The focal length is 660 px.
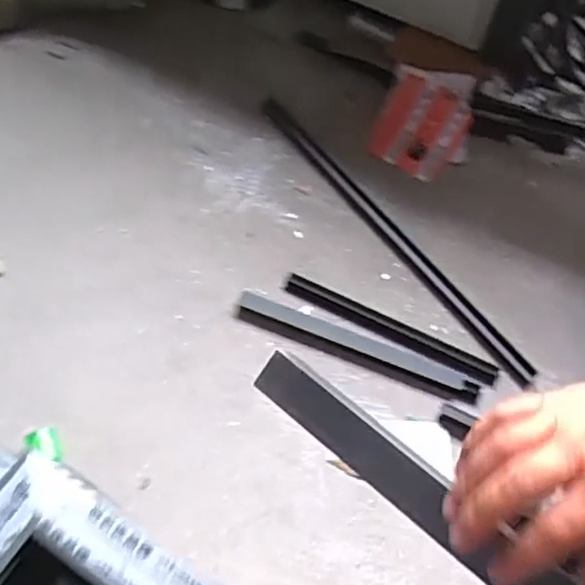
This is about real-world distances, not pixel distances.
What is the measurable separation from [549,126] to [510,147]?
0.11m

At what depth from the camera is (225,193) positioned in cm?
143.0

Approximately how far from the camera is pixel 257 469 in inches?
45.68

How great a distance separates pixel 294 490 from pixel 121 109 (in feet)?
2.99

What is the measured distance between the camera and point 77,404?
1206mm

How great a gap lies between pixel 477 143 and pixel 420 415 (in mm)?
624

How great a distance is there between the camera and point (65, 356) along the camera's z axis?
1.25m

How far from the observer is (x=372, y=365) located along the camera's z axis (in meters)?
1.26

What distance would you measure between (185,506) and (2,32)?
122.1 cm

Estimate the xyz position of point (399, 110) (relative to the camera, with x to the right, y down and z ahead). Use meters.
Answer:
(0.259, -0.446, 1.640)

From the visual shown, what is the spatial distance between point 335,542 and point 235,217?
0.68 meters

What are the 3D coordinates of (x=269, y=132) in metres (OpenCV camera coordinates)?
(-0.054, -0.360, 1.498)

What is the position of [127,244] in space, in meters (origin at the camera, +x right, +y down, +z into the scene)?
(-0.332, -0.097, 1.313)

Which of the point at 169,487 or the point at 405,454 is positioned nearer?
the point at 405,454

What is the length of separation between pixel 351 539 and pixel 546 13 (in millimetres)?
1181

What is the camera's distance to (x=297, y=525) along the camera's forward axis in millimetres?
1121

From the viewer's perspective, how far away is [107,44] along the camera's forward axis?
1628mm

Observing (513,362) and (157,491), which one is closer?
(157,491)

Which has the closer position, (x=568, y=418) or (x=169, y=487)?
(x=568, y=418)

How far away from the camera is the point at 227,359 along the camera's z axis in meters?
1.25

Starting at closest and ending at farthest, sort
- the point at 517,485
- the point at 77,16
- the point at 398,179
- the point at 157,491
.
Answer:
the point at 517,485, the point at 157,491, the point at 398,179, the point at 77,16

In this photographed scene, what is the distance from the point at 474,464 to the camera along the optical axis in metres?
0.38

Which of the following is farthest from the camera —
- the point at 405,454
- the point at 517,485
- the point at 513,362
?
the point at 513,362
